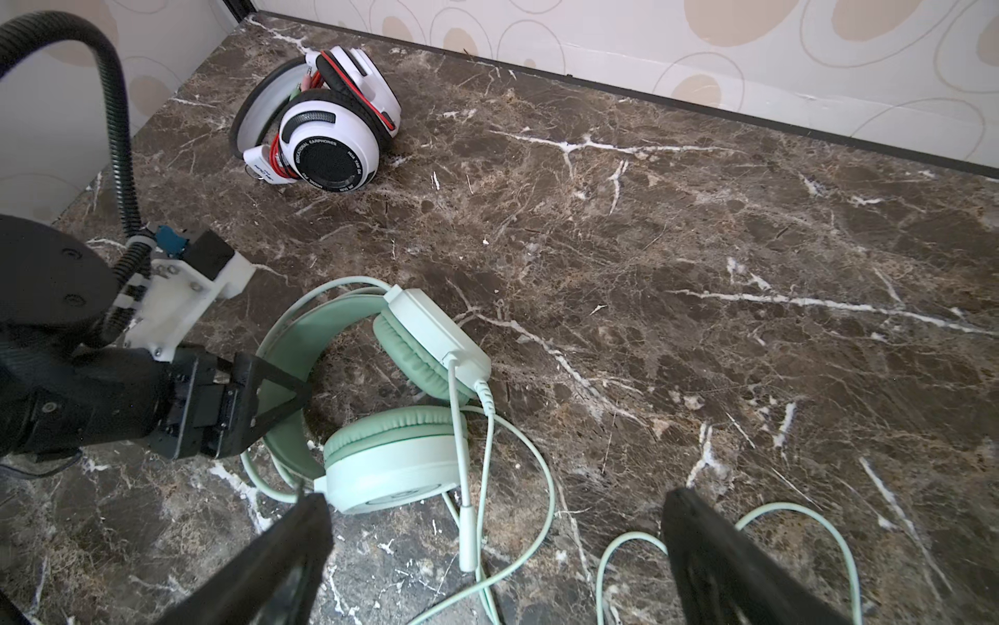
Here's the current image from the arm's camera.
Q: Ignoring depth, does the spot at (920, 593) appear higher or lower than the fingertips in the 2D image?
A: lower
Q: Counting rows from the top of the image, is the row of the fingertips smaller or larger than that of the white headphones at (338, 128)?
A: larger
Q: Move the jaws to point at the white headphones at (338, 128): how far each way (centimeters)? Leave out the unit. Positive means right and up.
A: [-15.5, +7.9]
